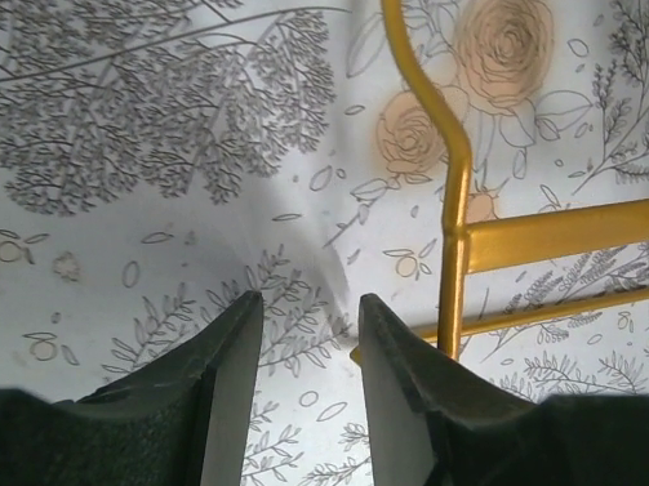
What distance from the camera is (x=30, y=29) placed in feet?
0.364

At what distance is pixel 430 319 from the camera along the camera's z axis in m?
0.179

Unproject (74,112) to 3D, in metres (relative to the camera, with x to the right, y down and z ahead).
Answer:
(-0.060, -0.031, 0.119)

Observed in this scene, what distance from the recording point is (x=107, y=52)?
118 mm

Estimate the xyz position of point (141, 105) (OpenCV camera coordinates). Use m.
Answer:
(-0.046, -0.035, 0.124)

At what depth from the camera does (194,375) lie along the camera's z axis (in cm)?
8.5

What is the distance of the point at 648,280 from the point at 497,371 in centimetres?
8.3

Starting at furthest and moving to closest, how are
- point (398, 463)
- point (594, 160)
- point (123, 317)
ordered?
point (594, 160) → point (123, 317) → point (398, 463)

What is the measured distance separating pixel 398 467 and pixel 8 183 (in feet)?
0.354

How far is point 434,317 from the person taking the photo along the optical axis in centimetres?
17.9

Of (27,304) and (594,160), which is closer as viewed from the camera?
(27,304)

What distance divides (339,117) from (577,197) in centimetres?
10.3

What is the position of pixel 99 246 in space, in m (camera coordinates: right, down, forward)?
(-0.059, 0.001, 0.130)

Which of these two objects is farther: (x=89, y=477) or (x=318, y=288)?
(x=318, y=288)

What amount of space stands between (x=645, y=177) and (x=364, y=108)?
0.129m

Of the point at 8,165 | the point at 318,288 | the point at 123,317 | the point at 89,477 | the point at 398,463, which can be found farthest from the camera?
the point at 318,288

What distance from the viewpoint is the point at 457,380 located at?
84 millimetres

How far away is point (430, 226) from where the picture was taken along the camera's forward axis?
16.8 cm

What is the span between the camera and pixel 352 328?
16.8 centimetres

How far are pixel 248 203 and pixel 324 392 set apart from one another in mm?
72

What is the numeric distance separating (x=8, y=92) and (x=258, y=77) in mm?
59

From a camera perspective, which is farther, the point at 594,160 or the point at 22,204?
the point at 594,160

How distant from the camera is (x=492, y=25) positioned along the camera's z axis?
0.155 m
